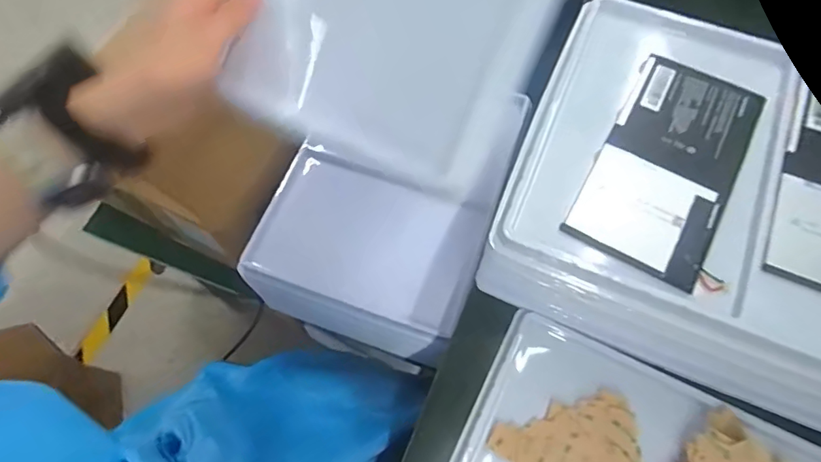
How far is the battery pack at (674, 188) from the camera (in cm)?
35.6
